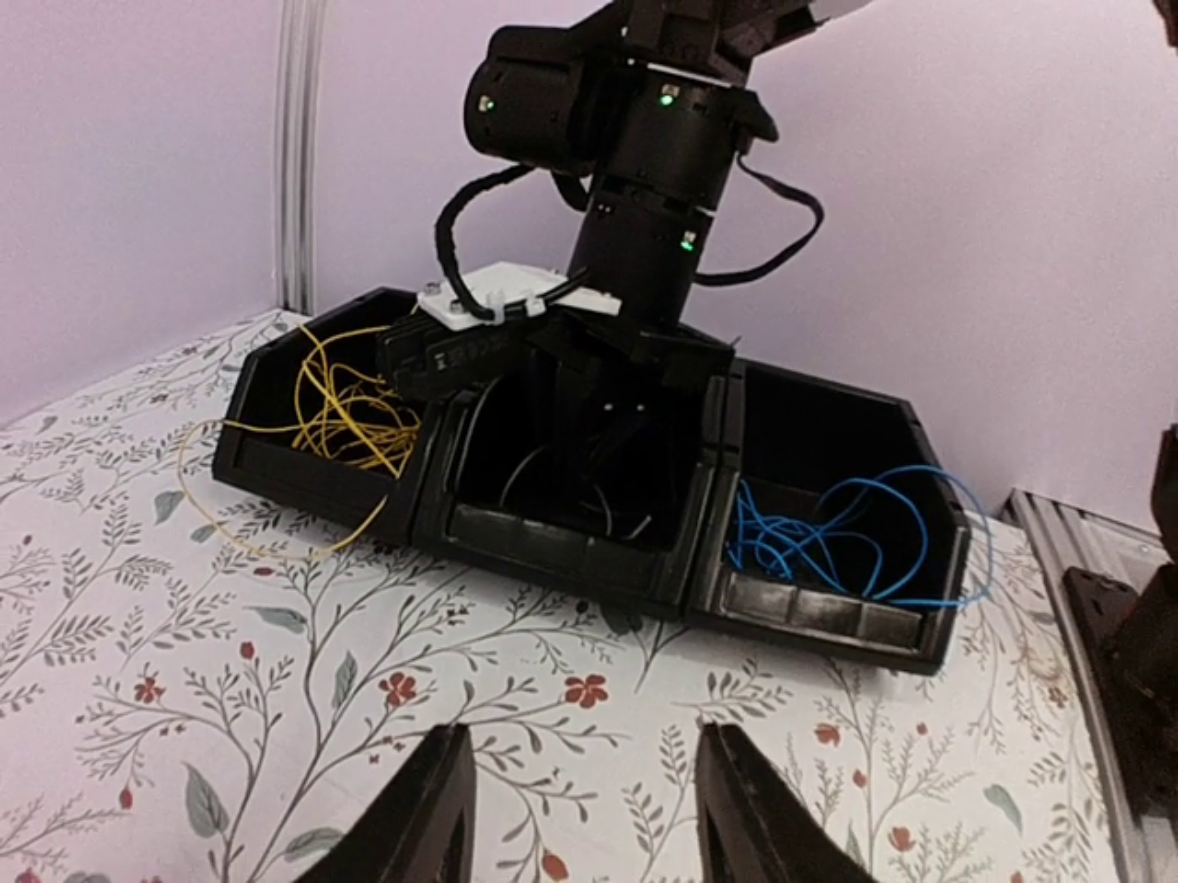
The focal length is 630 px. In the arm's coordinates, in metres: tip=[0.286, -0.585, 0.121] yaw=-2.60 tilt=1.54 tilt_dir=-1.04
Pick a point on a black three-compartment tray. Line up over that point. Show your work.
Black three-compartment tray: pixel (553, 552)
Going straight down, the gripper lands: below the picture
Gap right in the picture ≈ -0.003 m
Gap up in the picture ≈ 0.151 m
Picture right, in the arm's axes = (cos(yaw), sin(yaw)) = (cos(-2.60), sin(-2.60)) = (-0.857, -0.516)
Picture up, in the arm's axes = (-sin(yaw), cos(yaw)) = (0.516, -0.857)
Move = gap right × picture right + gap up × picture up = -0.003 × (-0.857, -0.516) + 0.151 × (0.516, -0.857) = (0.080, -0.128) m
New position = tip + move = (0.286, -0.585) + (0.080, -0.128) = (0.366, -0.713) m
Distance to move = √(0.080² + (-0.128)²) = 0.151 m
Lined up before moving (within 0.02 m)? 0.151 ≥ 0.02, so no
